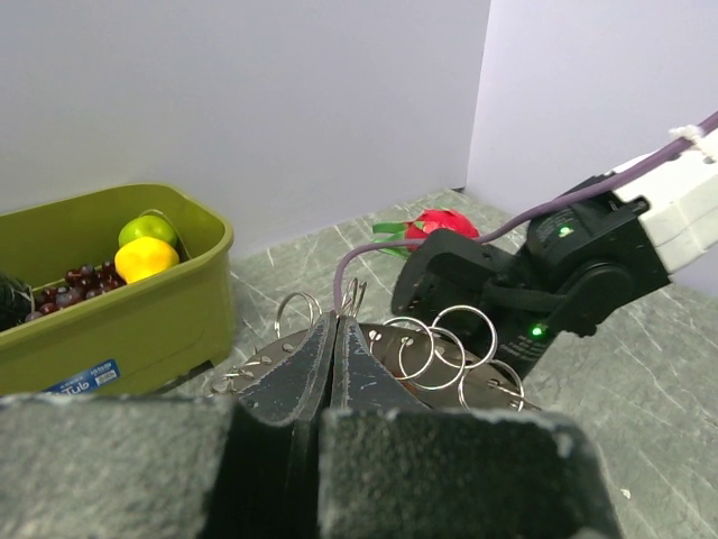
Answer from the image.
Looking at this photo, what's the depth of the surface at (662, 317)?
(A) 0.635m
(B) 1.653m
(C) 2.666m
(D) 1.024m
A
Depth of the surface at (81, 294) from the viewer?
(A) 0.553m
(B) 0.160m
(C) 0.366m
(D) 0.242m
A
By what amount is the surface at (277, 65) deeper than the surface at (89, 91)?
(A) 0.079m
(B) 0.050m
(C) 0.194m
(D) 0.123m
D
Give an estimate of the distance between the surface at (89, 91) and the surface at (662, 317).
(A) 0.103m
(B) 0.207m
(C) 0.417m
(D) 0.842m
D
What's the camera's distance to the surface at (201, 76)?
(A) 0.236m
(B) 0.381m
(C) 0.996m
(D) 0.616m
D
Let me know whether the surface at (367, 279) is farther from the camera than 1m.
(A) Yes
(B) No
B
